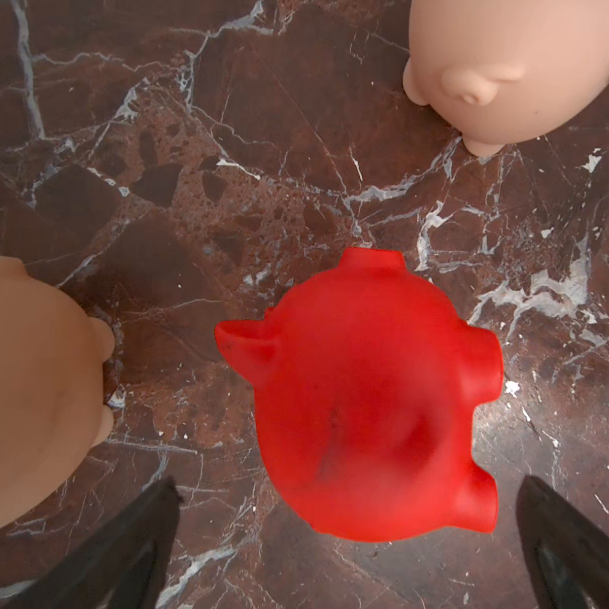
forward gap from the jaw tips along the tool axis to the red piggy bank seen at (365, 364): 33 mm
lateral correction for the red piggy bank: right 7 mm
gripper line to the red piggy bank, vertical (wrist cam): up 18 mm
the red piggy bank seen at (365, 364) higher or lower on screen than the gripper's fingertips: higher
